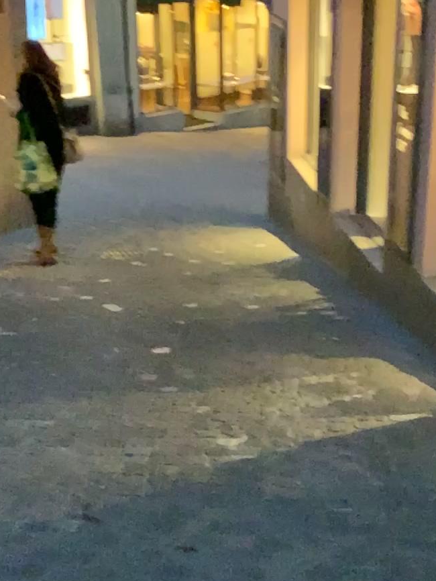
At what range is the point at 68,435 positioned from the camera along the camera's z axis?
4.20 metres

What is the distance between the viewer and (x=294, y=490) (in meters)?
3.58

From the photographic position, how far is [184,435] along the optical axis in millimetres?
4169

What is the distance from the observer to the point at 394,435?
411cm
